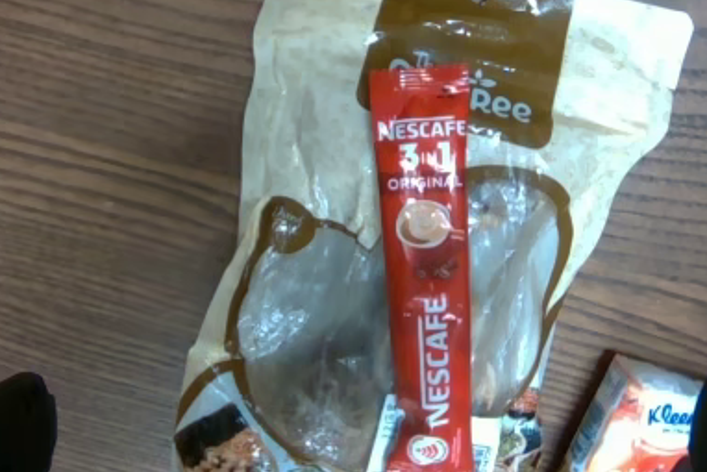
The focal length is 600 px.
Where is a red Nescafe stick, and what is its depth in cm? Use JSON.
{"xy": [417, 95], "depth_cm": 20.1}
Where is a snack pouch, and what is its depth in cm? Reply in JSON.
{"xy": [569, 52], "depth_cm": 21.7}
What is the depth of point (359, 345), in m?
0.224
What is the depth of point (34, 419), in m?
0.090
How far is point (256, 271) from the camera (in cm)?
22.8
